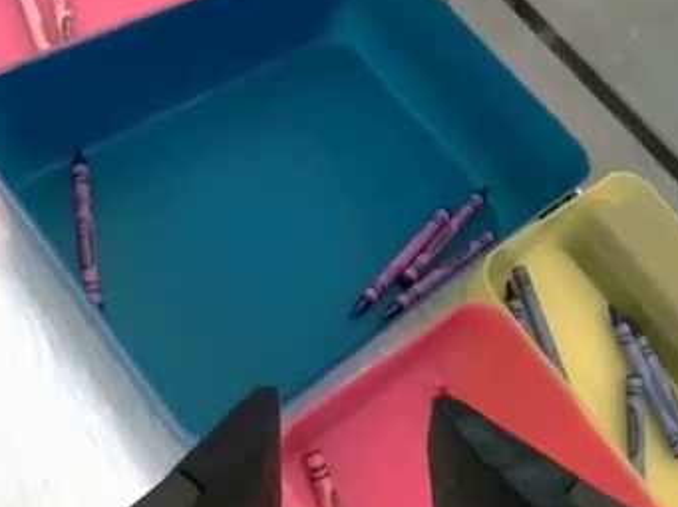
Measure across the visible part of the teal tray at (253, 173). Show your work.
Physical size ≈ 18.8 cm
Edge pixels: (175, 9), (394, 304)
Size in pixels = √((394 − 175)² + (304 − 9)²) = 367 px
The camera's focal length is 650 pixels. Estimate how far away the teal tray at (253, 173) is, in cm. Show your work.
Distance = focal length × physical size / size in pixels = 650 × 18.8 / 367 = 33.3 cm
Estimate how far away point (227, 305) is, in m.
0.33
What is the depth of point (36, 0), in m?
0.37
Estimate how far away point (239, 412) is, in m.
0.10
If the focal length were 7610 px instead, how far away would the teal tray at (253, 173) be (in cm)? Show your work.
Distance = focal length × physical size / size in pixels = 7610 × 18.8 / 367 = 389.8 cm
